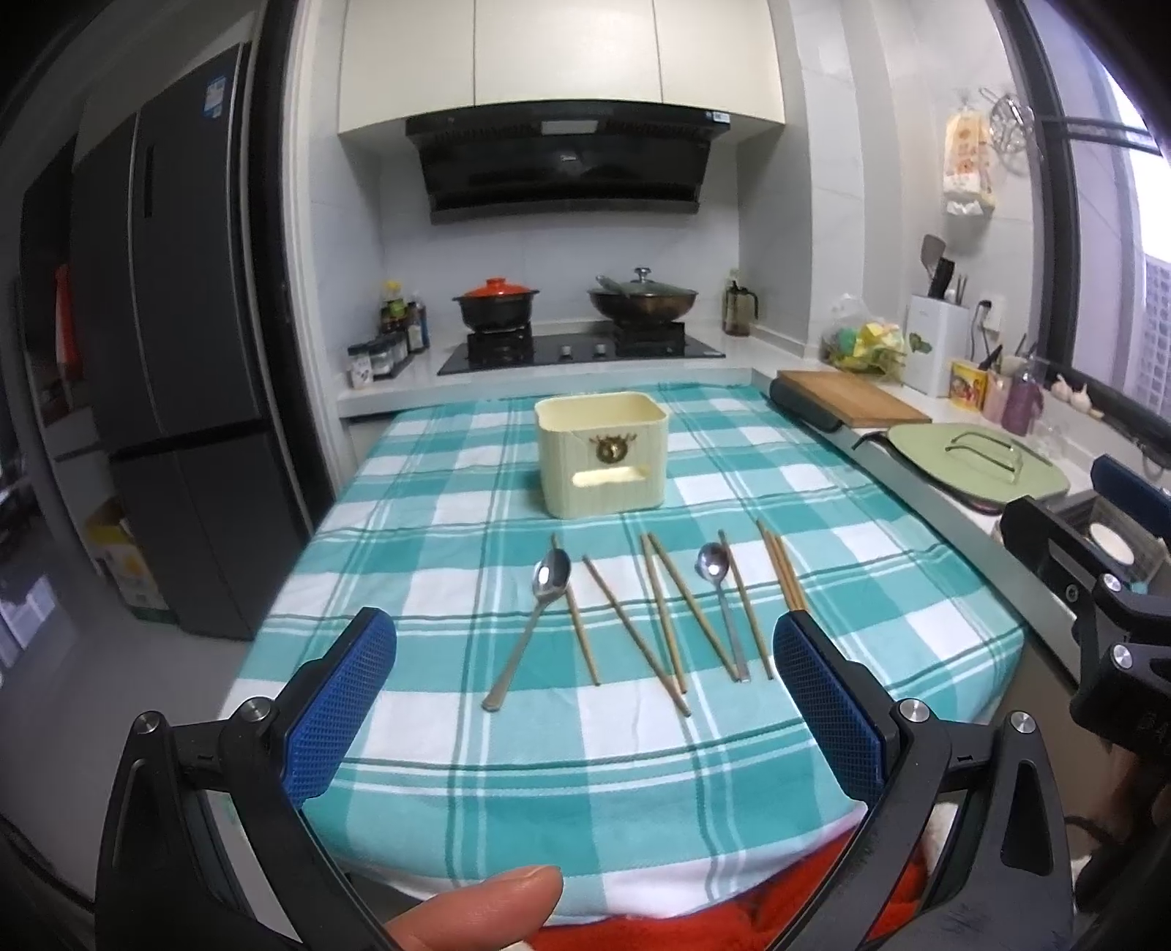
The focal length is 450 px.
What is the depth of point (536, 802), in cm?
25.2
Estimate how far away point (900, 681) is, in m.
0.30
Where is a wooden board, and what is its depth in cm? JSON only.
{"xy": [851, 397], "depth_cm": 76.0}
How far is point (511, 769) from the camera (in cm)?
27.7
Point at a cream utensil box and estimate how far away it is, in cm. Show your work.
Position in the image: (599, 444)
Opposite edges: (539, 459), (666, 449)
Apparent size = √((666 - 539)² + (459 - 449)²) = 127 px
Physical size ≈ 15.7 cm
Depth = focal length · physical size / apparent size = 450 · 15.7 / 127 = 55.6 cm
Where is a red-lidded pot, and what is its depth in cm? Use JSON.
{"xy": [498, 305], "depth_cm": 113.4}
